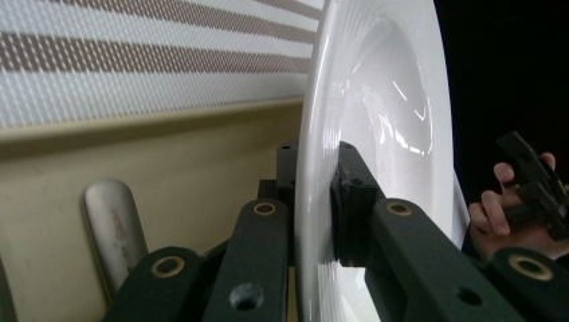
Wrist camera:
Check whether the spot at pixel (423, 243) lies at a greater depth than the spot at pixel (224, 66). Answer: Nope.
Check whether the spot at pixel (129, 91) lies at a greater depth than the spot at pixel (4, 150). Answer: Yep.
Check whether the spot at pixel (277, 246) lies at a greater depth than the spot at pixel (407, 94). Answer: Nope.
